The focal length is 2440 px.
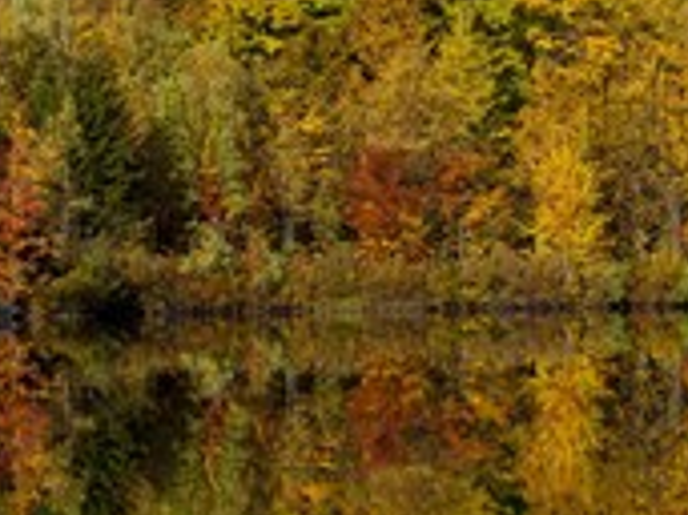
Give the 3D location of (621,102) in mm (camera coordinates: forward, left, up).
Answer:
(68014, -7617, 4260)

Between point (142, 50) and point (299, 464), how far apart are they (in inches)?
1728

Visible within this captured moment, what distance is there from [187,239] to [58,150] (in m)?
6.19

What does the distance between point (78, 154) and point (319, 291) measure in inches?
282

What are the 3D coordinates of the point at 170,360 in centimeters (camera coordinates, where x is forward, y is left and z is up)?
(4362, 310, -184)

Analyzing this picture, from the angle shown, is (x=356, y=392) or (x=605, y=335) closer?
(x=356, y=392)

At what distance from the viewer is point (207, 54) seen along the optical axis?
65506 millimetres

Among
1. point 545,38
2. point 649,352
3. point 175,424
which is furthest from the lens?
point 545,38

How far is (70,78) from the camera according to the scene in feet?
199

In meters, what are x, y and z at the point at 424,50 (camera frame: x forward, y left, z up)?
(68.61, -2.23, 5.78)

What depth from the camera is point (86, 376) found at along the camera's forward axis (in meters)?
38.9

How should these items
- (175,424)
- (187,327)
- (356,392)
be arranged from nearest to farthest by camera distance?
(175,424)
(356,392)
(187,327)

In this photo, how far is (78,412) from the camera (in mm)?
31387

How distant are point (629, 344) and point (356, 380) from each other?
11.6 meters

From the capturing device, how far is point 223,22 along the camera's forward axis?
237 feet

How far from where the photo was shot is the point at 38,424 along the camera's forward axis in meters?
29.5

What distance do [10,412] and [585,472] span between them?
399 inches

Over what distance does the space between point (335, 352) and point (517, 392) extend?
11.6 meters

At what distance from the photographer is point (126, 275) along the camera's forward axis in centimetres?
5884

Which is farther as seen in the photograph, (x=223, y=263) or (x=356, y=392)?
(x=223, y=263)

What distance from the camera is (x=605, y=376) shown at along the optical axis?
1490 inches

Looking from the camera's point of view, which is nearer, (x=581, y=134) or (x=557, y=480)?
(x=557, y=480)

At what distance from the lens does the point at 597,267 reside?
63.4 meters
